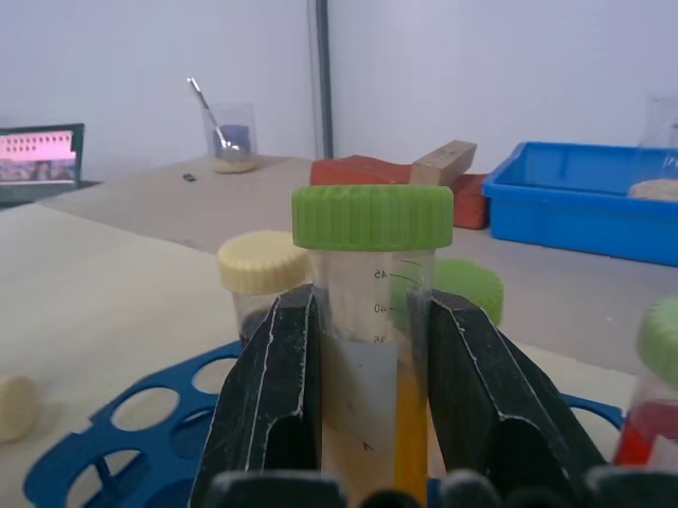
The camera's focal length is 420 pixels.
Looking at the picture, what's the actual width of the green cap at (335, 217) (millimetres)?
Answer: 11 mm
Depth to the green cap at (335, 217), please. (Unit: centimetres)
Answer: 7.4 cm
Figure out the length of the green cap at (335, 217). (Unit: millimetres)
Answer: 29 mm
